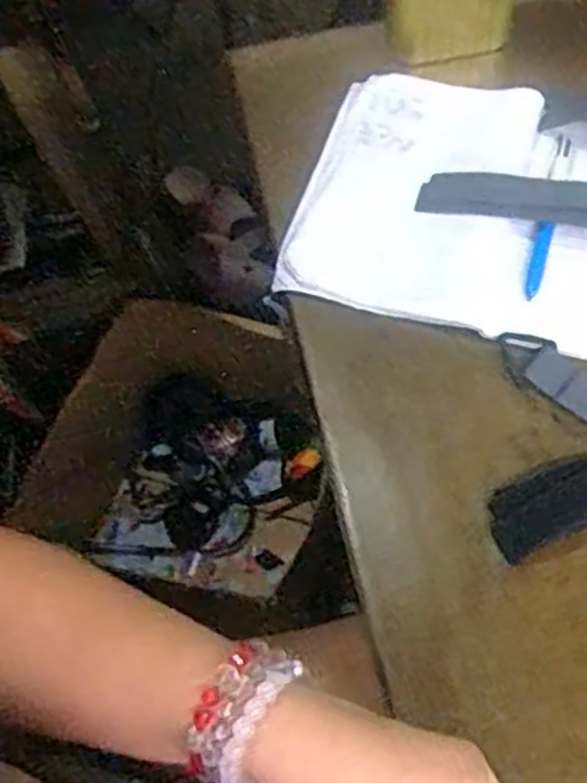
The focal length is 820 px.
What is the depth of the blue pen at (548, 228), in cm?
57.2
